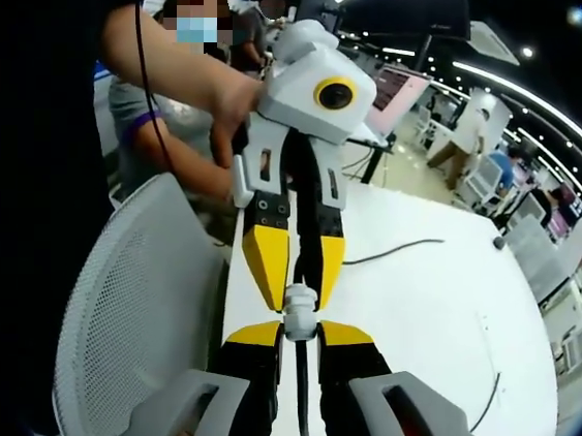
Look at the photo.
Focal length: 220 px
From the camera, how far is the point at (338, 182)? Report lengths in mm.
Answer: 162 millimeters
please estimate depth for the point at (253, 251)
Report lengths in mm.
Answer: 126 millimeters
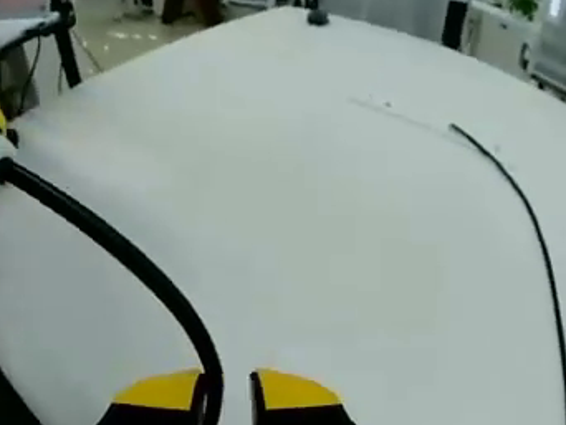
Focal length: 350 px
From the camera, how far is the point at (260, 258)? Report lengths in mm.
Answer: 302 millimeters
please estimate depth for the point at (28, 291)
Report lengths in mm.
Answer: 242 millimeters
